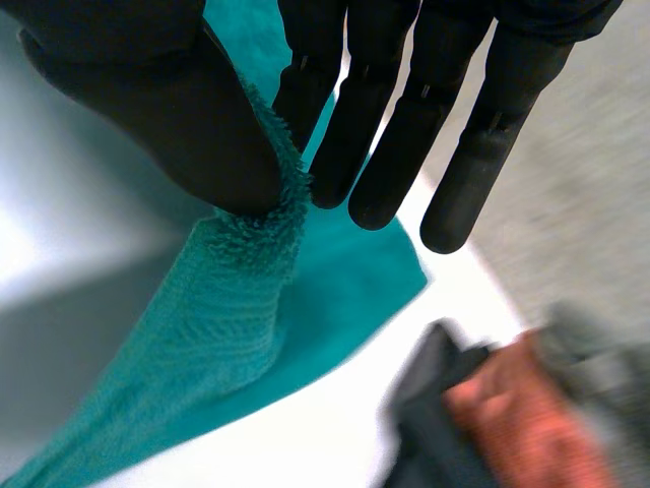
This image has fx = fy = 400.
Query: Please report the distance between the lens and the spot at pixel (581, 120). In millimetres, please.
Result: about 525 millimetres
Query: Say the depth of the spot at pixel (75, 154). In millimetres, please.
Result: about 214 millimetres
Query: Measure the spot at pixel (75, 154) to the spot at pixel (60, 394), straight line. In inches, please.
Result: about 5 inches
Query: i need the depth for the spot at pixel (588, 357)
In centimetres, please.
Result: about 24 centimetres
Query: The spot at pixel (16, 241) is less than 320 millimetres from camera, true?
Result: yep
